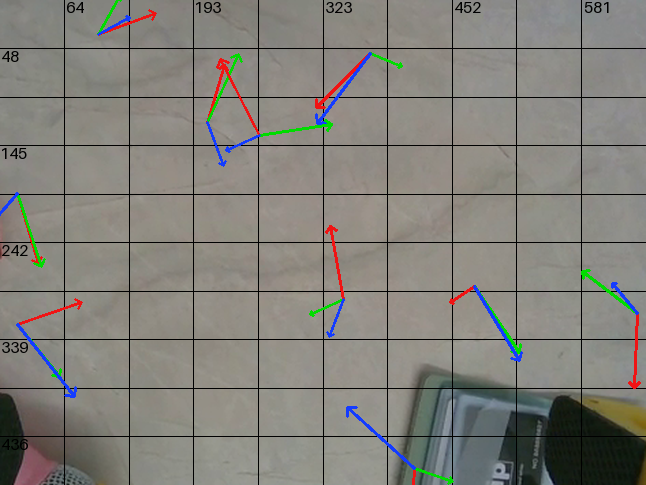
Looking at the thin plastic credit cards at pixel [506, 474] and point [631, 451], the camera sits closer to point [631, 451].
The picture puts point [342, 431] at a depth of 300 millimetres.
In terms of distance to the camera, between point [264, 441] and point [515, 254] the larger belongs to point [515, 254].
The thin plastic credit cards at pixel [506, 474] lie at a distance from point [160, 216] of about 240 millimetres.
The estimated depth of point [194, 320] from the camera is 279 millimetres.
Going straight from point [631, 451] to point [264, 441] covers 236 millimetres.
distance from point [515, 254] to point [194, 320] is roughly 196 millimetres
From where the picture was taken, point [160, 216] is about 276 millimetres away.
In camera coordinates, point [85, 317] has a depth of 263 millimetres.
